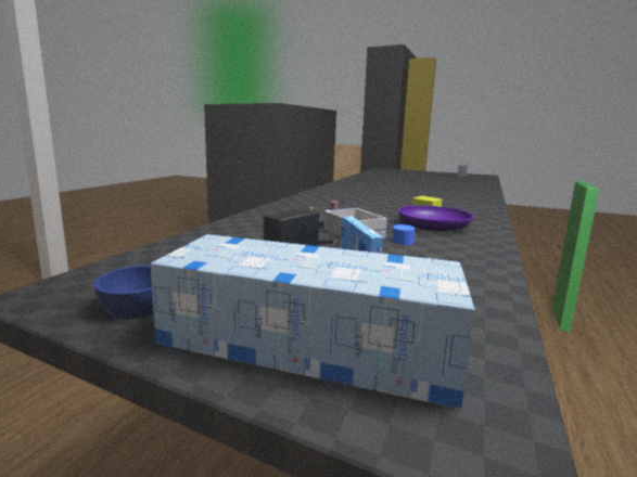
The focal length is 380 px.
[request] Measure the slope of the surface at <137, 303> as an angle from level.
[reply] About 77 degrees.
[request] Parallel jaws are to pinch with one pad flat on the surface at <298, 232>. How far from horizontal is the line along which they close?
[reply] About 0 degrees.
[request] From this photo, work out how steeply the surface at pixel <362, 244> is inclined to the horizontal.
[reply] About 90 degrees.
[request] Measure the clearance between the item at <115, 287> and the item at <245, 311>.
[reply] About 0.026 meters.
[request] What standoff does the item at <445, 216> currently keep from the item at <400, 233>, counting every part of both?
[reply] About 0.060 meters.
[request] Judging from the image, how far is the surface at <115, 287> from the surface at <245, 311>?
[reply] About 0.189 meters.
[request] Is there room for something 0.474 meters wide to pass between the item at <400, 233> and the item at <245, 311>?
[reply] No.
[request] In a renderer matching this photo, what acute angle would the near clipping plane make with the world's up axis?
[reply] About 16 degrees.
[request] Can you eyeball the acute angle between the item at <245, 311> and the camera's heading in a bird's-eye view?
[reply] About 77 degrees.
